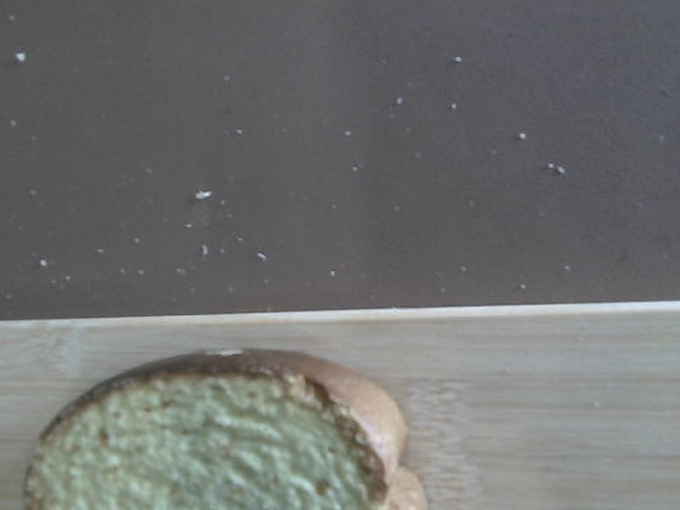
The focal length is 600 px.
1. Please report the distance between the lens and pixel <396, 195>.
17.0 cm
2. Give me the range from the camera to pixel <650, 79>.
15.3 cm
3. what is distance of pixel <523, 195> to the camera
16.1 cm
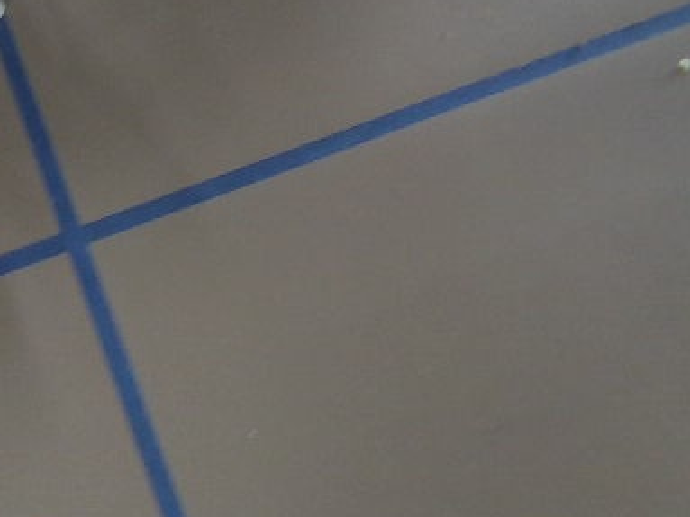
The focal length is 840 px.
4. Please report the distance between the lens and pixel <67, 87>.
40.6 cm
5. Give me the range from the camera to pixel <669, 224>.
40.0 cm
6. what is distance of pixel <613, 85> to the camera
41.2 cm
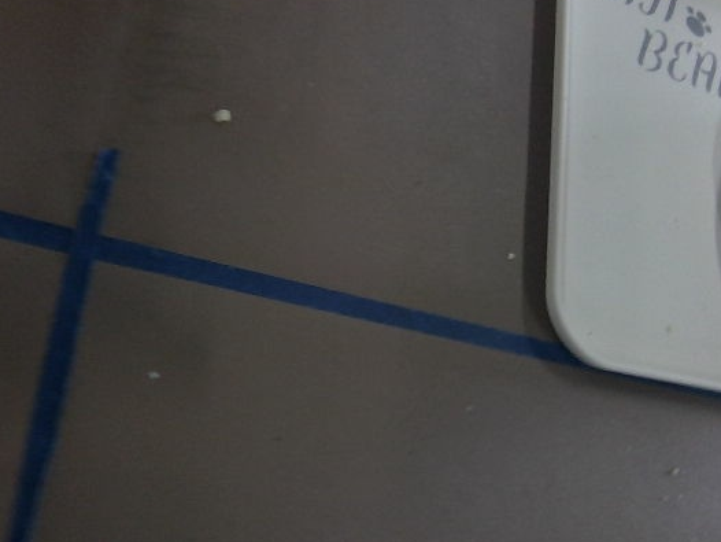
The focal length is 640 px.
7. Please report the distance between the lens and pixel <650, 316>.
33.1 cm
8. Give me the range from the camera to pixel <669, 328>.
33.4 cm
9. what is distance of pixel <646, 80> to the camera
36.5 cm
